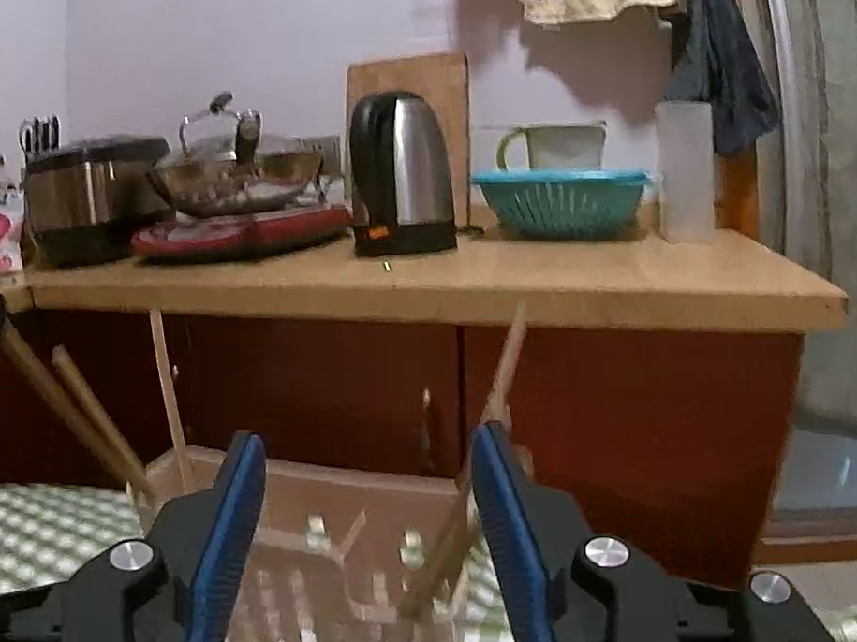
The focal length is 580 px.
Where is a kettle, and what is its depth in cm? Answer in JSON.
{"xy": [400, 162], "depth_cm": 75.3}
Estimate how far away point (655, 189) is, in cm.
95.2
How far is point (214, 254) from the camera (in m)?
0.838
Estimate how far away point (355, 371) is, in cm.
66.0
